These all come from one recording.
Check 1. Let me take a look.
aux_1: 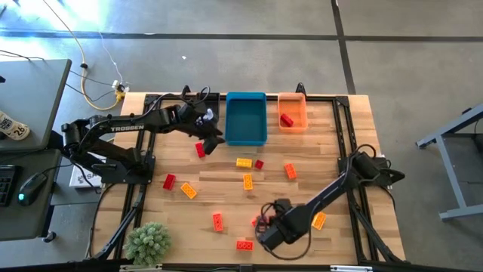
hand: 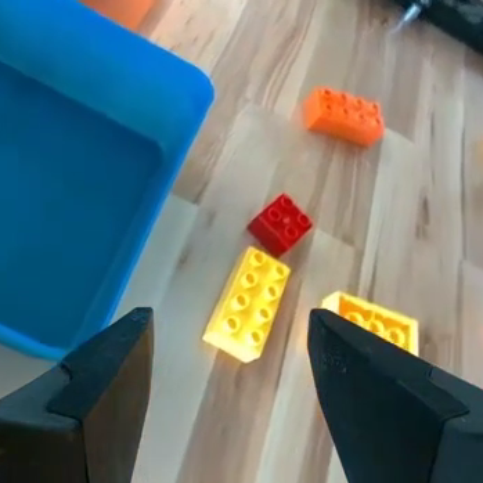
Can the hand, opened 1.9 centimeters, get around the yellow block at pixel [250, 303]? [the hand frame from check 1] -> no
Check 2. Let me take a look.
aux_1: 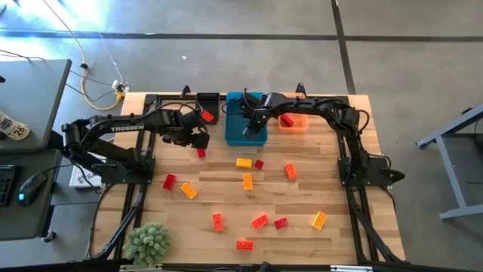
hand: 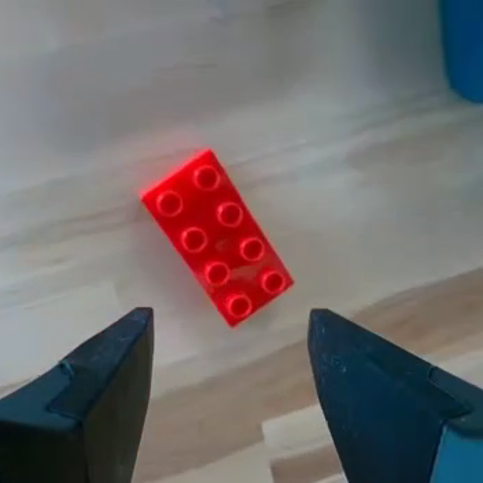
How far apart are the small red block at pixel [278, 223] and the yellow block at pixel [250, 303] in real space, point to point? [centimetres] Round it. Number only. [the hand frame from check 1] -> 7
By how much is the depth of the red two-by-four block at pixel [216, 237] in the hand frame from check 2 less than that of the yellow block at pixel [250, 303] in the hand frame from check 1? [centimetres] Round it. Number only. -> 10
